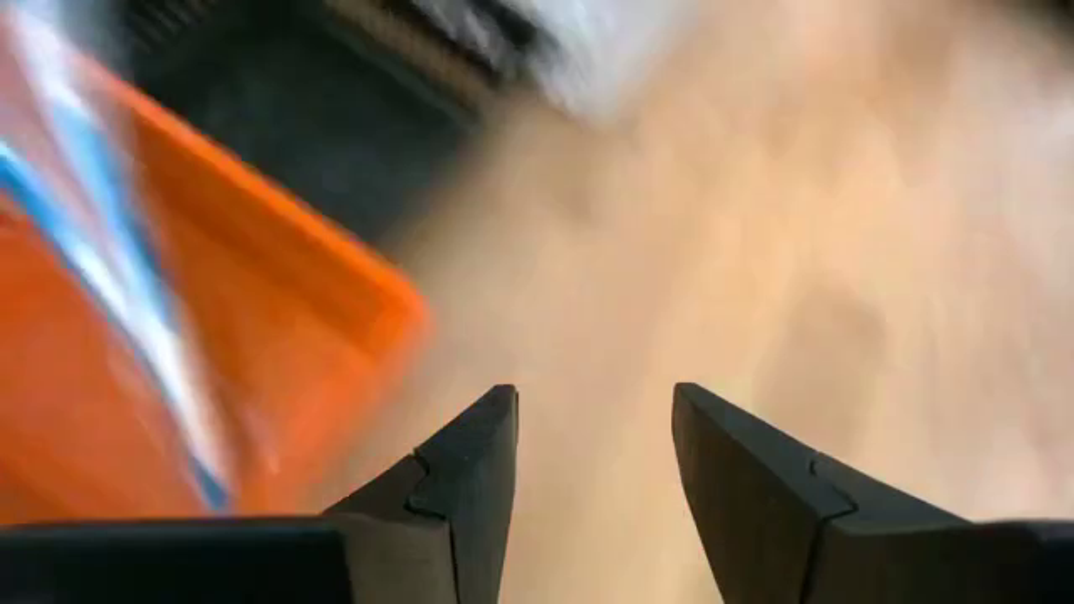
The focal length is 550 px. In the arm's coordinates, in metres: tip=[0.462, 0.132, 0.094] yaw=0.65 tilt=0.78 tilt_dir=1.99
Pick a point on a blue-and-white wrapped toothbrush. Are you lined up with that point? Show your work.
Blue-and-white wrapped toothbrush: at (116, 287)
Spot straight below the gripper: (512, 460)
Gap right in the image ~ -0.121 m
Gap up in the image ~ 0.039 m
Image right, in the arm's axes = (cos(yaw), sin(yaw)) = (cos(0.65), sin(0.65)) = (0.796, 0.605)
Image up, in the arm's axes = (-sin(yaw), cos(yaw)) = (-0.605, 0.796)
Move = gap right * image right + gap up * image up = -0.121 * (0.796, 0.605) + 0.039 * (-0.605, 0.796) = (-0.120, -0.042) m
New position = tip + move = (0.462, 0.132) + (-0.120, -0.042) = (0.342, 0.090) m
Length of the move = sqrt((-0.120)**2 + (-0.042)**2) = 0.127 m
Lined up (within 0.02 m)? 0.127 >= 0.02, so no
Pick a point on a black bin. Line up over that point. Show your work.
Black bin: at (319, 109)
Spot straight below the gripper: (512, 460)
Gap right in the image ~ -0.084 m
Gap up in the image ~ 0.136 m
Image right, in the arm's axes = (cos(yaw), sin(yaw)) = (cos(0.65), sin(0.65)) = (0.796, 0.605)
Image up, in the arm's axes = (-sin(yaw), cos(yaw)) = (-0.605, 0.796)
Move = gap right * image right + gap up * image up = -0.084 * (0.796, 0.605) + 0.136 * (-0.605, 0.796) = (-0.149, 0.057) m
New position = tip + move = (0.462, 0.132) + (-0.149, 0.057) = (0.313, 0.189) m
Length of the move = sqrt((-0.149)**2 + 0.057**2) = 0.160 m
Lined up to begin with (within 0.02 m)? 0.160 >= 0.02, so no
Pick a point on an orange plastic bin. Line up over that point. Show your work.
Orange plastic bin: at (252, 319)
Spot straight below the gripper: (512, 460)
Gap right in the image ~ -0.092 m
Gap up in the image ~ 0.044 m
Image right, in the arm's axes = (cos(yaw), sin(yaw)) = (cos(0.65), sin(0.65)) = (0.796, 0.605)
Image up, in the arm's axes = (-sin(yaw), cos(yaw)) = (-0.605, 0.796)
Move = gap right * image right + gap up * image up = -0.092 * (0.796, 0.605) + 0.044 * (-0.605, 0.796) = (-0.100, -0.021) m
New position = tip + move = (0.462, 0.132) + (-0.100, -0.021) = (0.362, 0.111) m
Length of the move = sqrt((-0.100)**2 + (-0.021)**2) = 0.102 m
Lined up to begin with (within 0.02 m)? 0.102 >= 0.02, so no
